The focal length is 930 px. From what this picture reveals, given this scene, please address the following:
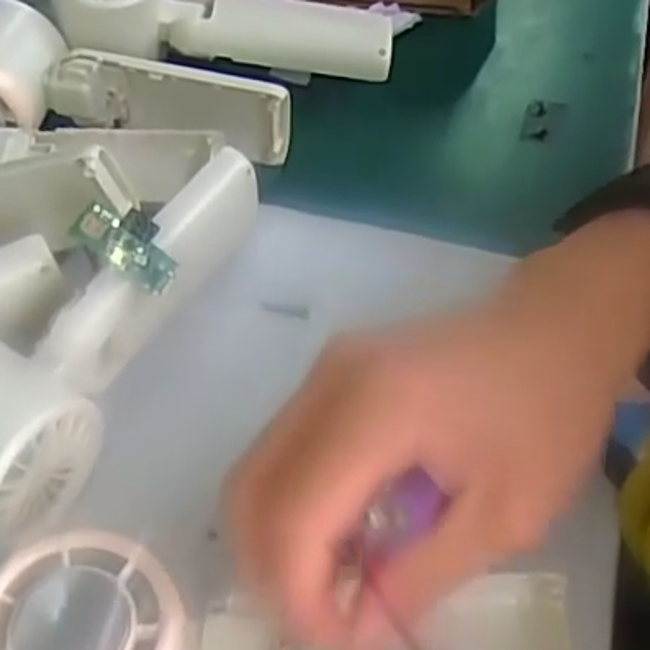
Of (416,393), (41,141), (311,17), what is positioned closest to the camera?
(416,393)

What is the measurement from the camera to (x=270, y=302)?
0.370 metres

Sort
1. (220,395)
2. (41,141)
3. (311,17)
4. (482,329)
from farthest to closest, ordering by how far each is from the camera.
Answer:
(311,17) > (41,141) > (220,395) > (482,329)

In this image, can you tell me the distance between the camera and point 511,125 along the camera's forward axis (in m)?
0.451

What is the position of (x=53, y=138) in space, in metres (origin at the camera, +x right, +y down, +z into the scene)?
(-0.119, -0.082, 0.401)

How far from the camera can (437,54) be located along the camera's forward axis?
1.543 ft

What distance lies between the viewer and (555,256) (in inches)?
11.64

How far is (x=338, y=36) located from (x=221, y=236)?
0.456ft

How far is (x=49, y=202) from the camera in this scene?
1.136ft

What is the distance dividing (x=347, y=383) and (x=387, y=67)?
0.245m

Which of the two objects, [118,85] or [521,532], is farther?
[118,85]

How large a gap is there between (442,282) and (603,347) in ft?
0.420

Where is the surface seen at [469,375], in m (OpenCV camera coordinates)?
(0.037, 0.013, 0.243)

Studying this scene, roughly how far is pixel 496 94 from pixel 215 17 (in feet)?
0.467

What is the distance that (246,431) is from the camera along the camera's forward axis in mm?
345

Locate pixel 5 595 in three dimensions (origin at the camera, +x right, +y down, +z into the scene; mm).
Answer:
(-85, 72, 252)

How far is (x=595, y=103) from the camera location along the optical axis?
0.448 metres

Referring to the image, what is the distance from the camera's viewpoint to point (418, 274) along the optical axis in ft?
1.262

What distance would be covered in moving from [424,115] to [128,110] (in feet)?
0.468

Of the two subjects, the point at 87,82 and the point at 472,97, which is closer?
the point at 87,82

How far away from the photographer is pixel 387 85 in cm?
44.7

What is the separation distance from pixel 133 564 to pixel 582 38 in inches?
14.12

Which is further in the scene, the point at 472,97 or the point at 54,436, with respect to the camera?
the point at 472,97
